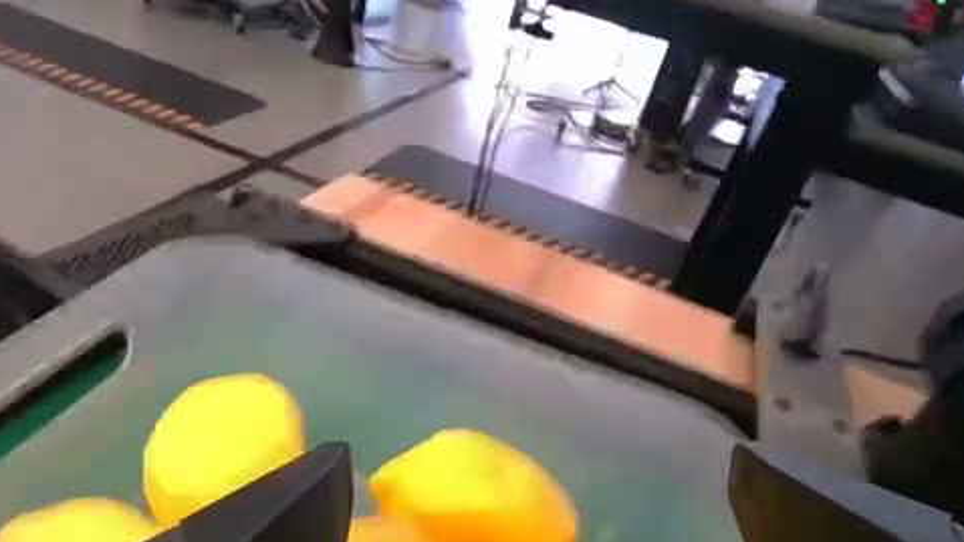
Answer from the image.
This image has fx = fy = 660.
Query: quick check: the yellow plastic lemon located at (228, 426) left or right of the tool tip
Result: left
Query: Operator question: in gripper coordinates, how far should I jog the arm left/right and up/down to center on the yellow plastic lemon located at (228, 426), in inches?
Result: 3.4 left; 1.0 down
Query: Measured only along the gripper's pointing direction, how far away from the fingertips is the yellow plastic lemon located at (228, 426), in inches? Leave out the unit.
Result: 3.1
